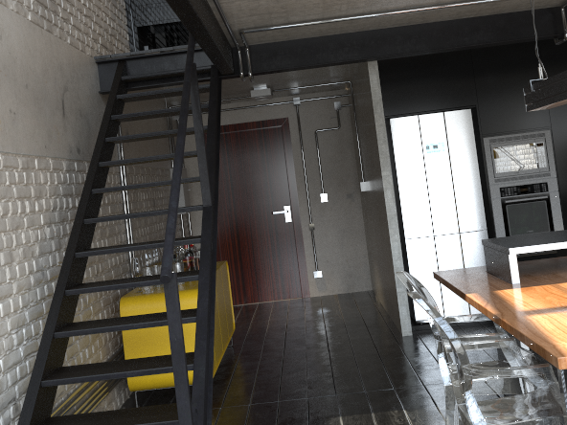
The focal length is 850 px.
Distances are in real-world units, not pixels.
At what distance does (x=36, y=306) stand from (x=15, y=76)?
1211 mm

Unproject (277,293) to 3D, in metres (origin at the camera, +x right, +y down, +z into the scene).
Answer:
(-0.08, 0.98, 10.53)

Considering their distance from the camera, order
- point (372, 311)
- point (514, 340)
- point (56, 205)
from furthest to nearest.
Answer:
point (372, 311), point (56, 205), point (514, 340)

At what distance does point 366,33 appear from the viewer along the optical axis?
20.6ft

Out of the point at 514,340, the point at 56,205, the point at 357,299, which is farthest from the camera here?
the point at 357,299

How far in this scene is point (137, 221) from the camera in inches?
286

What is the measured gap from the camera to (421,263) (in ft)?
24.5

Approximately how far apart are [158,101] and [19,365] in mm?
5320

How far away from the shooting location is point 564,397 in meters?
2.94

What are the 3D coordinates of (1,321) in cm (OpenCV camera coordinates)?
(-129, 50, 392)

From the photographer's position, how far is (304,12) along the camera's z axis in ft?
17.5

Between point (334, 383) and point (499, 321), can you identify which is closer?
point (499, 321)

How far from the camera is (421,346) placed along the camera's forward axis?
6.86m

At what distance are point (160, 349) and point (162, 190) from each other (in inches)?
127

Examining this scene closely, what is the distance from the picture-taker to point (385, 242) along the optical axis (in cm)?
782

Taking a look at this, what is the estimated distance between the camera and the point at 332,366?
21.5 feet

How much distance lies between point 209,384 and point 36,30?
2.37 meters

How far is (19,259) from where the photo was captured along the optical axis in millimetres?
4209

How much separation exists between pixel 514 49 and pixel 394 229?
1.91 meters

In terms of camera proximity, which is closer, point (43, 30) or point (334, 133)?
point (43, 30)

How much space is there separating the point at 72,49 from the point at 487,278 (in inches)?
121

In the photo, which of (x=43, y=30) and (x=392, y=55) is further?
(x=392, y=55)

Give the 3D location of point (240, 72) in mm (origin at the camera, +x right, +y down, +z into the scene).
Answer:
(-315, -1037, 6199)
